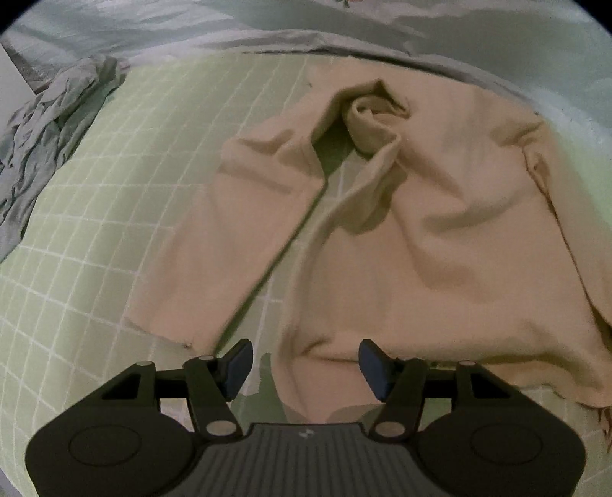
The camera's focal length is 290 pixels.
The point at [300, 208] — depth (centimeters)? Approximately 23.1 cm.
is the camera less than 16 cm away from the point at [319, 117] No
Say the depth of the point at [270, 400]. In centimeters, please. 17.4 cm, roughly.
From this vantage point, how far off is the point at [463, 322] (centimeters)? It's roughly 18.4 cm from the lens.
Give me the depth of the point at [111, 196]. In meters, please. About 0.244 m from the camera.
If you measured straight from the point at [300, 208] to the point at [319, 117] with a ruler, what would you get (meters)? Best guess: 0.089 m.
